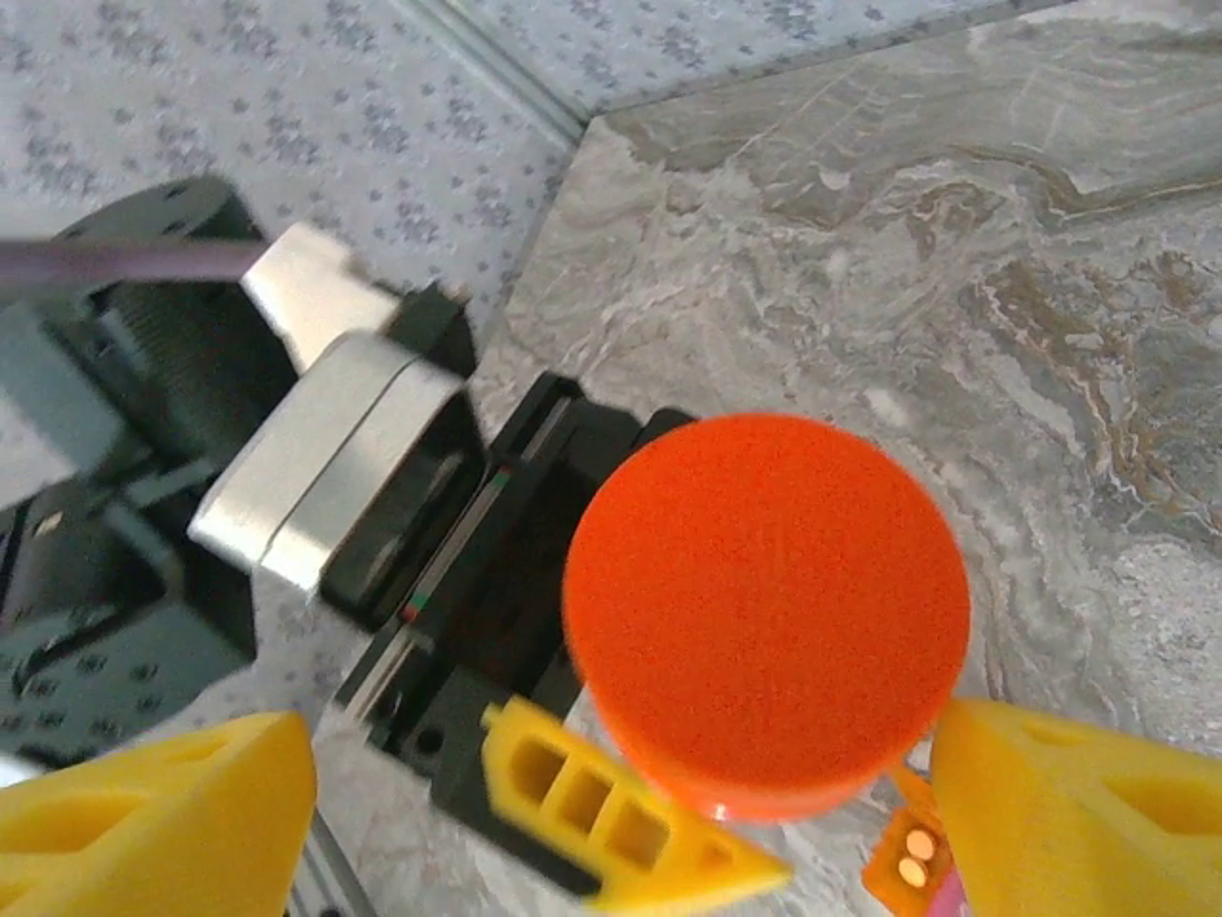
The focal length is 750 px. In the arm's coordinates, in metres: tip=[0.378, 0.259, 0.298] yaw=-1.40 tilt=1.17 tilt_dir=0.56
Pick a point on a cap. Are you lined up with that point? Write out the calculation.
Cap: pixel (762, 610)
Where the gripper would land if it went straight down: (1138, 862)
Error right in the image: about 0.021 m (measured parallel to the ground, though from here the point appears left of the landing spot)
Error up in the image: about 0.013 m
Image right, in the arm's axes = (cos(yaw), sin(yaw)) = (cos(-1.40), sin(-1.40)) = (0.170, -0.985)
Image up, in the arm's axes = (-sin(yaw), cos(yaw)) = (0.985, 0.170)
Move = error right * image right + error up * image up = 0.021 * (0.170, -0.985) + 0.013 * (0.985, 0.170) = (0.016, -0.018) m
New position = tip + move = (0.378, 0.259) + (0.016, -0.018) = (0.394, 0.241) m
Length of the move = sqrt(0.016^2 + (-0.018)^2) = 0.024 m
Lined up (within 0.02 m)? 0.024 >= 0.02, so no
